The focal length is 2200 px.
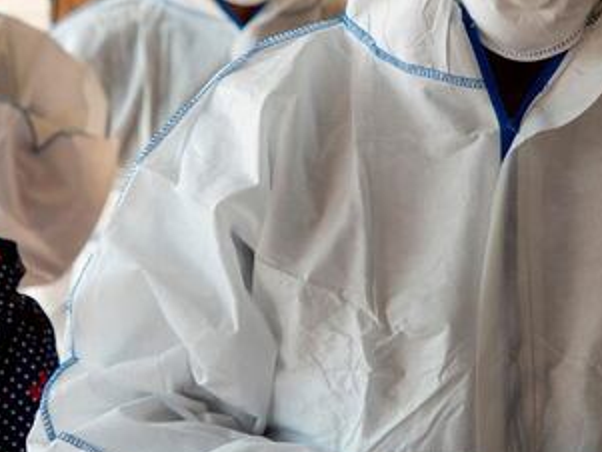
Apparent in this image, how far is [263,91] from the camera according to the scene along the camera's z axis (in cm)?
191

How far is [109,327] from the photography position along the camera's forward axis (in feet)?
6.27

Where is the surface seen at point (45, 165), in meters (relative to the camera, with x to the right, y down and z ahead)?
(-0.43, -0.10, 3.72)

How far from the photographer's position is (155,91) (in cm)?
427

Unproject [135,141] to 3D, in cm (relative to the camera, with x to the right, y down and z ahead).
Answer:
(-32, -17, 428)

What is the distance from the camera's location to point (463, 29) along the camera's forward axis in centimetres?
188

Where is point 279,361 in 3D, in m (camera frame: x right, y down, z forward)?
(-0.02, 0.12, 1.91)

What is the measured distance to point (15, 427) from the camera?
7.81 ft

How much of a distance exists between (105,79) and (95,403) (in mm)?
2446

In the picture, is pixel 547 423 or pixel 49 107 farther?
pixel 49 107

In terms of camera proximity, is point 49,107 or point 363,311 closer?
point 363,311

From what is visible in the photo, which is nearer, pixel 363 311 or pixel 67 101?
pixel 363 311

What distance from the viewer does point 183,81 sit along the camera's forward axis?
4245mm

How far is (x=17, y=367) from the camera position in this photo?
7.85ft

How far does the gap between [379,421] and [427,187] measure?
21cm

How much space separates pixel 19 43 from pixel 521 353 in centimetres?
218

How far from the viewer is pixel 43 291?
4346 mm

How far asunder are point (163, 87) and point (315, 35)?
233cm

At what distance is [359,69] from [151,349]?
1.00ft

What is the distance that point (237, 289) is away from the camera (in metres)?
1.86

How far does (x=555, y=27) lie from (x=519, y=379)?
30 cm
